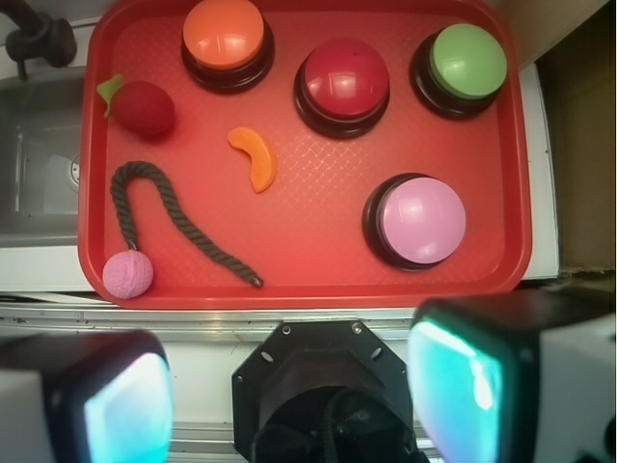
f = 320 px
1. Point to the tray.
308,280
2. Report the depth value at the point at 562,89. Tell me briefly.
The camera sees the point at 562,89 at a depth of 0.294 m.
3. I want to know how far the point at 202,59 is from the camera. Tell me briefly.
The point at 202,59 has a depth from the camera of 0.264 m.
